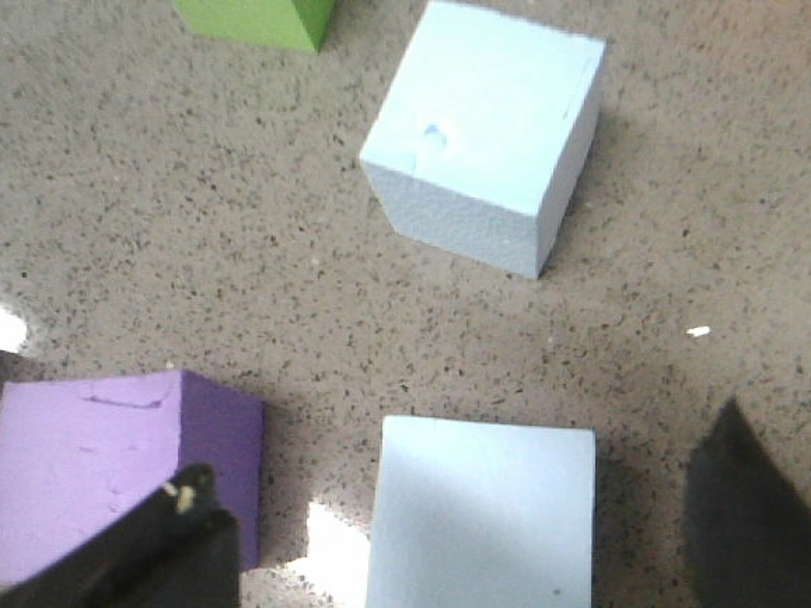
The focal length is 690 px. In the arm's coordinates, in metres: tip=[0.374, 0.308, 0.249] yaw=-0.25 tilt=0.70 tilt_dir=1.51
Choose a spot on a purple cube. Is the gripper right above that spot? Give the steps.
Purple cube: at (84, 447)
Spot straight below the gripper: (495, 524)
Gap right in the picture ≈ -0.119 m
Gap up in the picture ≈ 0.024 m
Picture right, in the arm's axes = (cos(yaw), sin(yaw)) = (cos(-0.25), sin(-0.25)) = (0.969, -0.247)
Picture up, in the arm's axes = (-sin(yaw), cos(yaw)) = (0.247, 0.969)
Move = gap right × picture right + gap up × picture up = -0.119 × (0.969, -0.247) + 0.024 × (0.247, 0.969) = (-0.109, 0.053) m
New position = tip + move = (0.374, 0.308) + (-0.109, 0.053) = (0.265, 0.361) m
Length of the move = √((-0.109)² + 0.053²) = 0.121 m
Lined up (within 0.02 m)? 0.121 ≥ 0.02, so no
